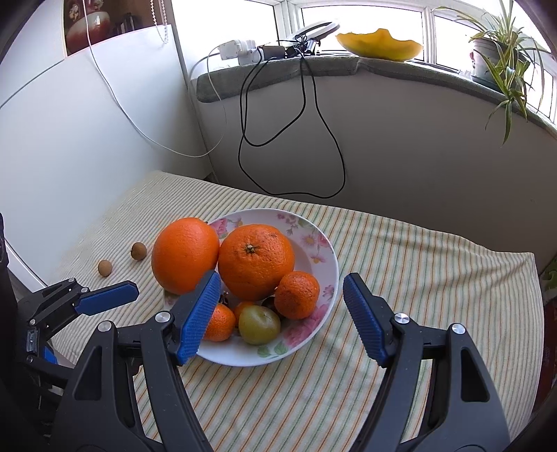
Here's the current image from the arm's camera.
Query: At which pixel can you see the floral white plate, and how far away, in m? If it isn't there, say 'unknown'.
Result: [327, 264], 0.194 m
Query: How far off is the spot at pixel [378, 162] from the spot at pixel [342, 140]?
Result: ~0.089 m.
